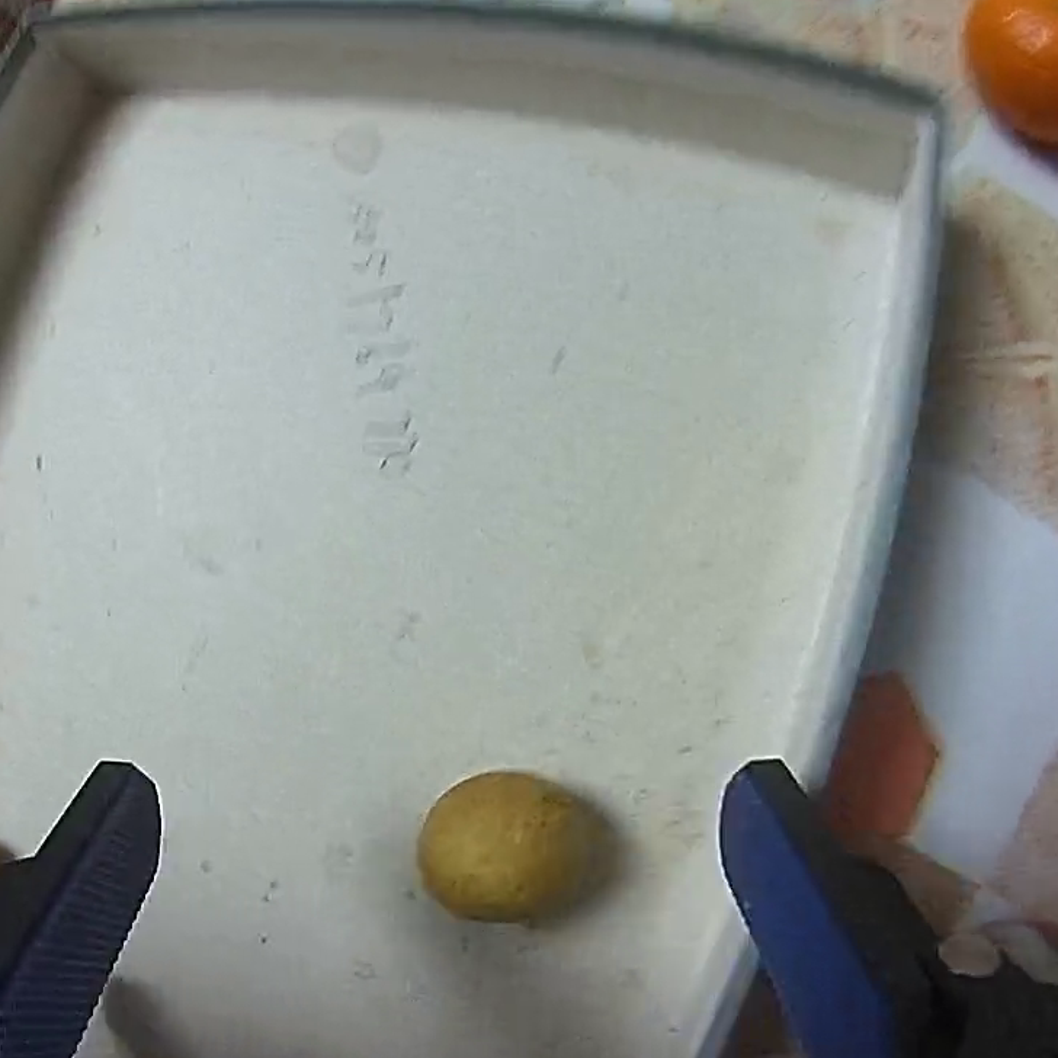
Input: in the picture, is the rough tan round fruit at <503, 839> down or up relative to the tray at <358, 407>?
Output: down
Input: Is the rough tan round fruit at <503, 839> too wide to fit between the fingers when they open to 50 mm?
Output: no
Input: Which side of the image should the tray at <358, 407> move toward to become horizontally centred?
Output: right
